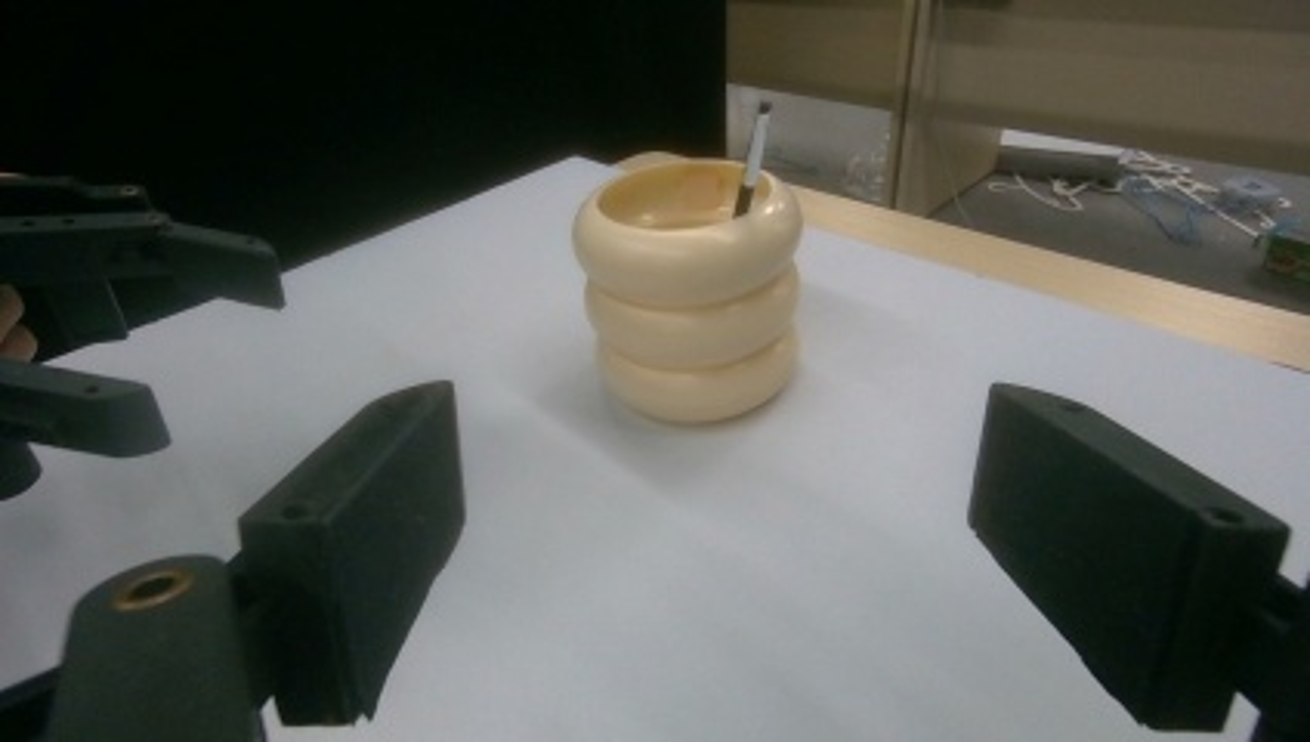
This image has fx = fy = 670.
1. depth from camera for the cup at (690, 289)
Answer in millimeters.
272 mm.
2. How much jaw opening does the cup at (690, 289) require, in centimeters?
9.7 cm.
